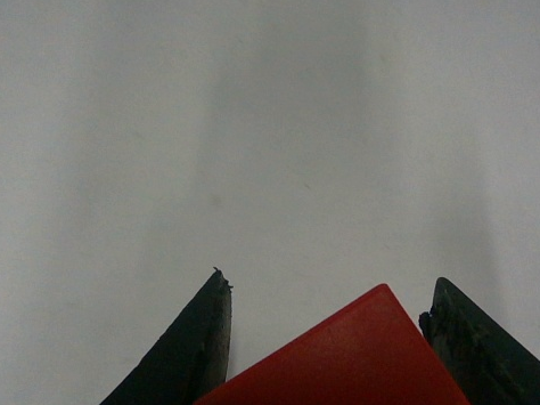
Which has the lower depth value, the magnetic block at pixel (349, 383) or the white tabletop at pixel (280, 74)?
The magnetic block
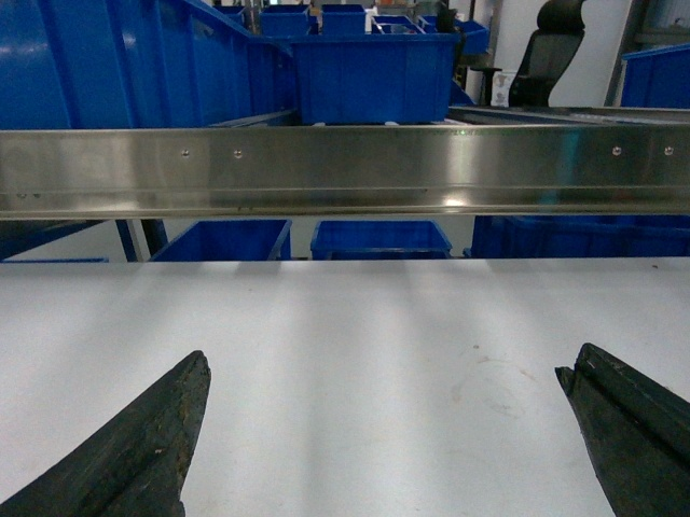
Which has the lower depth value, the surface at (56, 296) or the surface at (128, 501)?
The surface at (128, 501)
